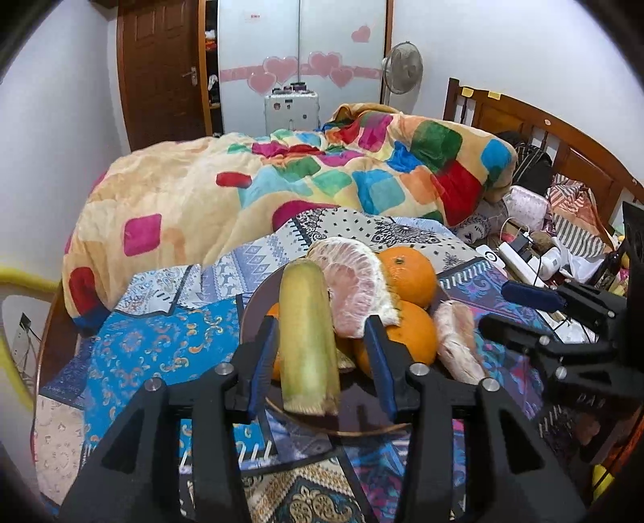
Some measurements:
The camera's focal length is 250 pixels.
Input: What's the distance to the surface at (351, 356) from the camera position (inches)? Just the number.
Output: 6.6
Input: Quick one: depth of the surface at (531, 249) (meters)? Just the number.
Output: 0.526
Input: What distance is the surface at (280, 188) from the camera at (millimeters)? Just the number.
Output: 444
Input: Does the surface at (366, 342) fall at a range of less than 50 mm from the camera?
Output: no
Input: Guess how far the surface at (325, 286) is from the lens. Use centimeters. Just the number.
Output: 17.5
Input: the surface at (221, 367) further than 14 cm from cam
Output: no
